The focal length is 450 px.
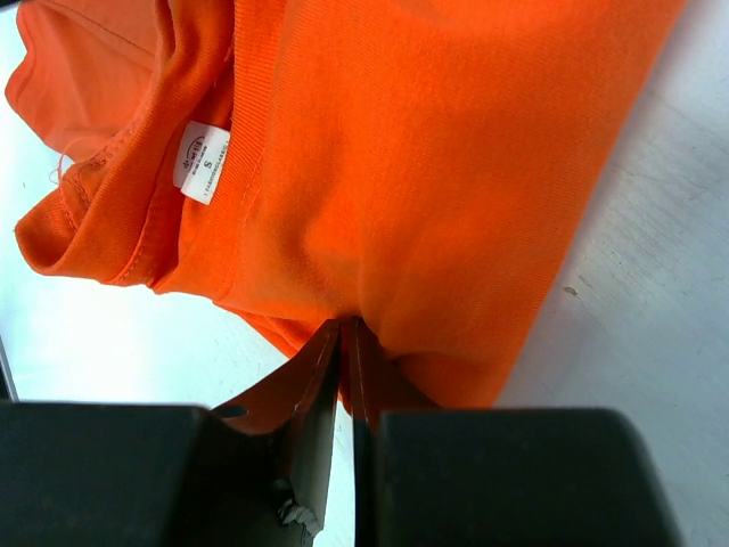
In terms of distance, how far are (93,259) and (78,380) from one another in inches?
9.53

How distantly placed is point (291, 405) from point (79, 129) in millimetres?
295

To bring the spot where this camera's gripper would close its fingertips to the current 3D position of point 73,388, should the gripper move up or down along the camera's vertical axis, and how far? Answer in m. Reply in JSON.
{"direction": "down", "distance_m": 0.071}

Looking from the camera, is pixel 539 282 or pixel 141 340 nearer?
pixel 539 282

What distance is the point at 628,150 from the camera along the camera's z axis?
10.1 centimetres

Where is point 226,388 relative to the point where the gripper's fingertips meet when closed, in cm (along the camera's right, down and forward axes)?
(-6.0, 3.5, 6.3)

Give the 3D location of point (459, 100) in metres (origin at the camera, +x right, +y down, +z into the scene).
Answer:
(0.021, -0.040, 0.099)

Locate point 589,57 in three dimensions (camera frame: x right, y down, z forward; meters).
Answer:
(0.047, -0.046, 0.092)

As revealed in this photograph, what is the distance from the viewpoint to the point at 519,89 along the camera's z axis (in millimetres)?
96

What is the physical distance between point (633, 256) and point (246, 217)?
0.110m

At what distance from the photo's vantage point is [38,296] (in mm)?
408

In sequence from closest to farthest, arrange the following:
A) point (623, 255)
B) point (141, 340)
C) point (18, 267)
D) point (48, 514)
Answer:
point (48, 514) → point (623, 255) → point (141, 340) → point (18, 267)

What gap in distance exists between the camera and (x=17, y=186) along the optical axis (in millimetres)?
427

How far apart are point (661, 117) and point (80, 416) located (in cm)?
11.6

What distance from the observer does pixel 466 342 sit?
0.384 ft

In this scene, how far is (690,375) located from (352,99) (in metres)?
0.101

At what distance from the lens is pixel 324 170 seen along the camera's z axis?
0.123 m

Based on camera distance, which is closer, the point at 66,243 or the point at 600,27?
the point at 600,27

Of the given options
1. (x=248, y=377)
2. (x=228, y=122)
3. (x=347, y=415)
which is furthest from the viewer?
(x=248, y=377)

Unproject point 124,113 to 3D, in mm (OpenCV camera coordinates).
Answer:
(-132, -92, 244)

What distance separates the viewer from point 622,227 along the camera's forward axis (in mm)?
102

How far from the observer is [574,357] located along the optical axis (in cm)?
11.1

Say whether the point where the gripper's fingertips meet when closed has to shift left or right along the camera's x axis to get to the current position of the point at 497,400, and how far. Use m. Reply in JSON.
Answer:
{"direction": "right", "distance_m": 0.043}

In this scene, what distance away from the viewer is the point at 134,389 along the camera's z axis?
0.918 feet

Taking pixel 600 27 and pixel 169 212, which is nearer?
pixel 600 27

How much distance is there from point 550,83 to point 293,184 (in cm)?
6.9

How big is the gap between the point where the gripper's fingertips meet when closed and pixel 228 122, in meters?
0.085
